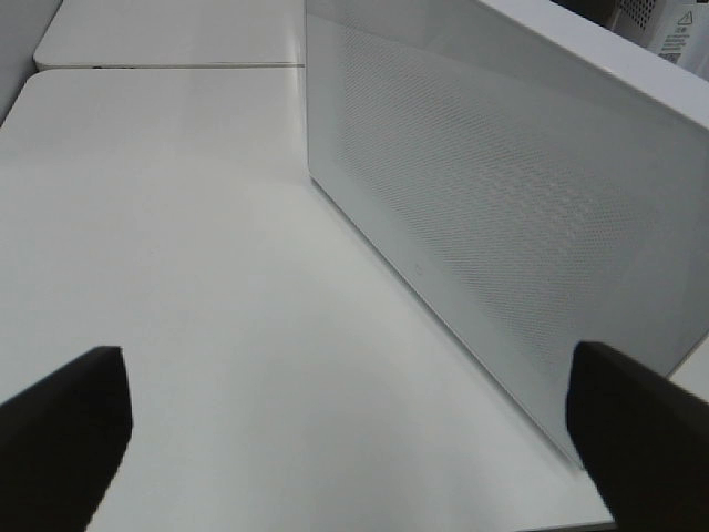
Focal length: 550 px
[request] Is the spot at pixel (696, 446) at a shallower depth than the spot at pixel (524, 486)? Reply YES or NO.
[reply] YES.
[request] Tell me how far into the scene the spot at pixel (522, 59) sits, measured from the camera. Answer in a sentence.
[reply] The z-distance from the camera to the spot at pixel (522, 59) is 10.4 in.
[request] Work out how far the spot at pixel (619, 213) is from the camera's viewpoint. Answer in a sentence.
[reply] Seen from the camera, the spot at pixel (619, 213) lies at a depth of 9.9 in.
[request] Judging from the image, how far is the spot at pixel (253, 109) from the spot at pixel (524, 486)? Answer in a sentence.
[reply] In the real scene, the spot at pixel (253, 109) and the spot at pixel (524, 486) are separated by 18.4 in, point to point.
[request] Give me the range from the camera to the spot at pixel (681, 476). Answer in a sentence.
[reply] The distance from the camera to the spot at pixel (681, 476) is 3.4 in.
